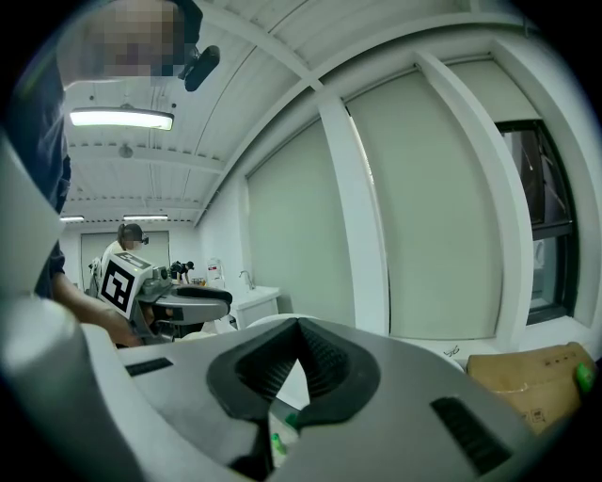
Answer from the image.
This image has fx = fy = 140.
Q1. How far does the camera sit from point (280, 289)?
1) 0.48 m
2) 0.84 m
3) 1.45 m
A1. 3

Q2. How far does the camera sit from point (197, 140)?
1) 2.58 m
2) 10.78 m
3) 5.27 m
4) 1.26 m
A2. 4

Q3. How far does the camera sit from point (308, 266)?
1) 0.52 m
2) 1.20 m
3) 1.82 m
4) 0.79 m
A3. 2

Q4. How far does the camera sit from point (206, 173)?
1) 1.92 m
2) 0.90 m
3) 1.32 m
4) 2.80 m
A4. 1

